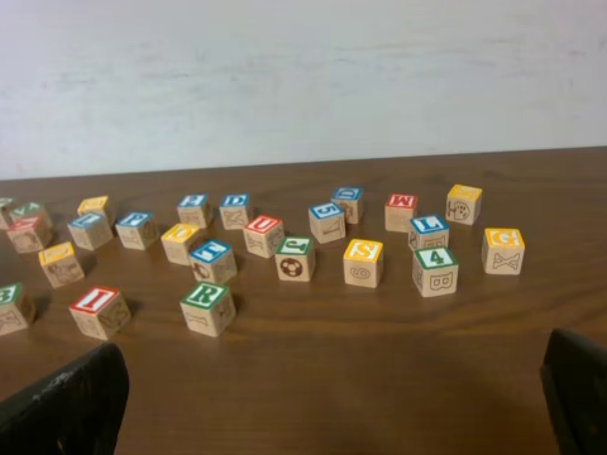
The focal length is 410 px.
Gripper's leading side when heading for the cube located at [5, 309], camera view: left or right? Answer: Left
If a hook dragged the block located at [100, 311] horizontally until it lined up with the picture's centre, would it move left or right? Answer: Right
If you counted objects on each side of the photo's vertical midline, which side's count, right or left, would include the block located at [100, 311]? Answer: Left
Would a small rightward shift of the gripper, as seen by the wrist camera, take it away from or toward the cube located at [5, 309]? Answer: Away from
